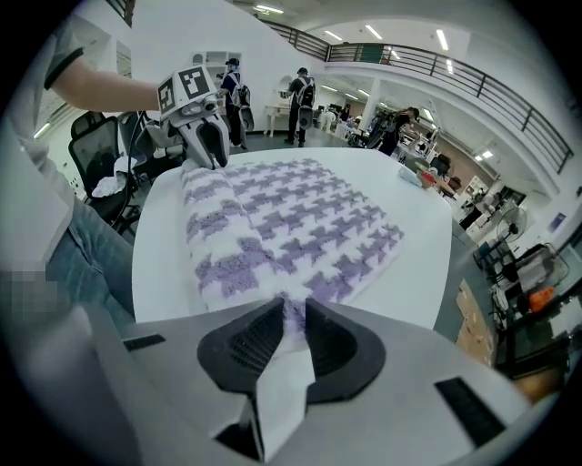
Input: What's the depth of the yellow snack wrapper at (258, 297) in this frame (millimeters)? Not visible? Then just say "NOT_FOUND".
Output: NOT_FOUND
Input: What's the z-distance of pixel (254, 217) from the camera (millimeters)?
Output: 210 mm
Input: In the actual world, pixel (181, 250) is how far from pixel (205, 157) (millimeters)?
Output: 169 mm
